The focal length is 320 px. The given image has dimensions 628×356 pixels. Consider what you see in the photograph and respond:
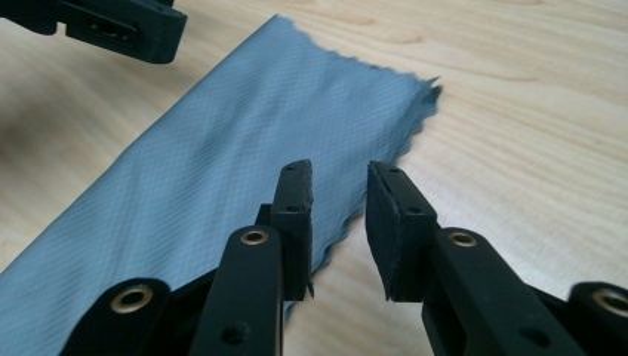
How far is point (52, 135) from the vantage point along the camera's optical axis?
191 millimetres

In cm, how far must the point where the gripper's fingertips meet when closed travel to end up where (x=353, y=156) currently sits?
5.2

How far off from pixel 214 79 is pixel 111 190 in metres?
0.086

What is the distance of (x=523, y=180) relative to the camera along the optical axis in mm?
143

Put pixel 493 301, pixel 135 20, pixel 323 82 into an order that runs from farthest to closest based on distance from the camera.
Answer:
pixel 323 82, pixel 135 20, pixel 493 301

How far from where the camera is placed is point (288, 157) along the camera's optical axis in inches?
6.43

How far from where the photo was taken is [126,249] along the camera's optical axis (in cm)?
15.0

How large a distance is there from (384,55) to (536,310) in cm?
16.6

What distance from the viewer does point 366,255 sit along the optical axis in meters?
0.136

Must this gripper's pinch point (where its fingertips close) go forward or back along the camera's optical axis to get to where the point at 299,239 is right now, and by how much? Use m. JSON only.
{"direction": "back", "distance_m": 0.040}

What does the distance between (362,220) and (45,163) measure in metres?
0.180

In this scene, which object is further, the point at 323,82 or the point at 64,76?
the point at 64,76

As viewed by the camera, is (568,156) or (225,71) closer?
(568,156)

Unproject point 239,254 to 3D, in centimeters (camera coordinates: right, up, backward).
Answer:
(-1.4, -1.5, -6.2)

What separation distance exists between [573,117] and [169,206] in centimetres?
20.2

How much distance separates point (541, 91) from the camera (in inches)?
6.42

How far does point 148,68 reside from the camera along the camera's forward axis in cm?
20.8

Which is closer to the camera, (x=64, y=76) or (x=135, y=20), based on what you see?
(x=135, y=20)

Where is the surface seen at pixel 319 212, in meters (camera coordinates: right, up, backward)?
(0.003, -0.015, -0.147)

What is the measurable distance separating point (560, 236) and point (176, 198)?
0.565 feet

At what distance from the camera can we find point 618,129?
14.8 cm

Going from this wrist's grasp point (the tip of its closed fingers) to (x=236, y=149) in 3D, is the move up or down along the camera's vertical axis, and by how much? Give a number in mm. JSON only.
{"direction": "up", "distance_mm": 24}

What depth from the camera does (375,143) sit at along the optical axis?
0.161 metres

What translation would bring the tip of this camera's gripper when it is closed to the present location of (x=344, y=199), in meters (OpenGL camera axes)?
(0.006, -0.001, -0.036)

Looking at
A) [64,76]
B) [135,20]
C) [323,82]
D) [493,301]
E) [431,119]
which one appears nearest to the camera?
[493,301]

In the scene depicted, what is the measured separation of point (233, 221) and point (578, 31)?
0.700ft

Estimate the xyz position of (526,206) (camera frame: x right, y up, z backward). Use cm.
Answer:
(9.2, -1.2, -13.7)
